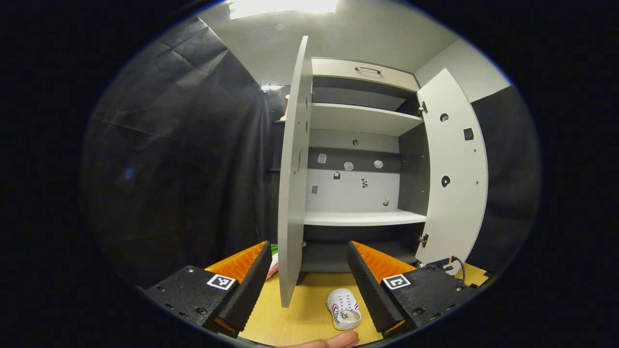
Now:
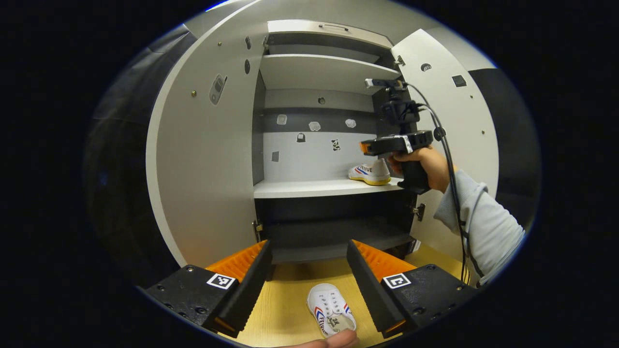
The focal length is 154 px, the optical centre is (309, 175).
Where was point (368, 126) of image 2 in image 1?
[393, 167]
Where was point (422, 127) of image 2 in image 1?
[433, 173]
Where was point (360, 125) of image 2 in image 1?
[386, 166]
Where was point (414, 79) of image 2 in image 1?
[433, 129]
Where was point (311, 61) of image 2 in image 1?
[350, 112]
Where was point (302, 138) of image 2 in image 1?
[338, 176]
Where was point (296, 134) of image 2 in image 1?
[333, 172]
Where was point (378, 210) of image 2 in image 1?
[394, 237]
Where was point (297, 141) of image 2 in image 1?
[333, 178]
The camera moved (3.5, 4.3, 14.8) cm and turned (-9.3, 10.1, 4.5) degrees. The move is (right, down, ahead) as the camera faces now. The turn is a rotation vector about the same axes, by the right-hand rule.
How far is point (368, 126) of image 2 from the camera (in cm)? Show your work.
Match in image 1: (393, 167)
Lens distortion: too large to triangulate
Depth ≈ 66.3 cm
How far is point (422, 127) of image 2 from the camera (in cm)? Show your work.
Match in image 1: (433, 173)
Lens distortion: too large to triangulate
Depth ≈ 34.7 cm
